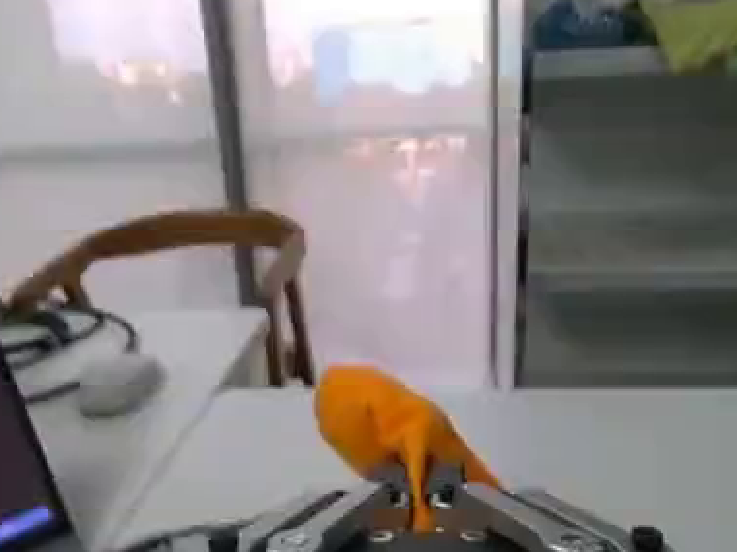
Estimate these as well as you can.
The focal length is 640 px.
**Question:** Guess how far pixel <394, 115> is from the lens. Use a full sentence.
**Answer:** The camera is separated from pixel <394, 115> by 5.4 feet.

**Question:** I need to know which is nearer the camera, pixel <373, 150> or pixel <540, 134>. Use a full sentence.
**Answer:** Between pixel <540, 134> and pixel <373, 150>, the nearer to the camera turns out to be pixel <540, 134>.

**Question:** how far is pixel <160, 153> from pixel <241, 165> in real life
Use a full sentence.
**Answer:** The actual distance between pixel <241, 165> and pixel <160, 153> is close to 0.8 feet.

**Question:** Pixel <241, 165> is how far from the camera? Use a full sentence.
**Answer:** Pixel <241, 165> is at a depth of 5.8 feet.

**Question:** Is the distance from the camera to pixel <648, 8> smaller than the distance from the camera to pixel <311, 246>?
**Answer:** yes

**Question:** Let me know the depth of pixel <160, 153>. Use a full sentence.
**Answer:** The distance from the camera to pixel <160, 153> is 5.9 feet.

**Question:** what is distance between pixel <373, 150> and pixel <648, 8>
Use a full sentence.
**Answer:** The 3D distance between pixel <373, 150> and pixel <648, 8> comes to 2.6 feet.

